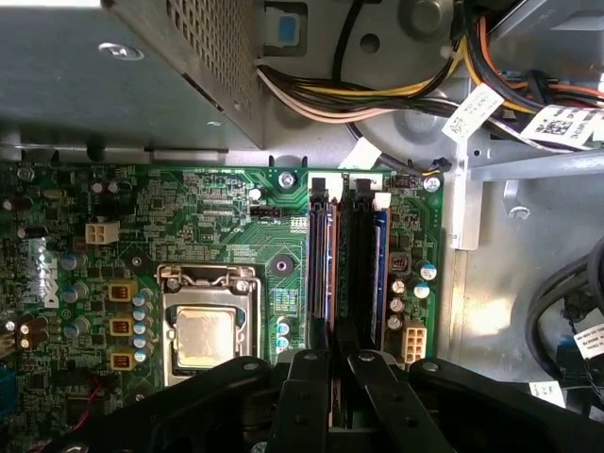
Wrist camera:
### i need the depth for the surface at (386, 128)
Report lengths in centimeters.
19 centimeters, roughly.

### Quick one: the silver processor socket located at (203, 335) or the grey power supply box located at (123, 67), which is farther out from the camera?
Farther: the silver processor socket

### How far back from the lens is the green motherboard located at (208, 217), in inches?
It's 7 inches away.

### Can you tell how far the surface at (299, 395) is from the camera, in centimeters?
It's roughly 9 centimeters from the lens.

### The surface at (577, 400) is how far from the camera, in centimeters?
18 centimeters.

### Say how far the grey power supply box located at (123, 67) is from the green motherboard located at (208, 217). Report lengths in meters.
They're about 0.13 meters apart.

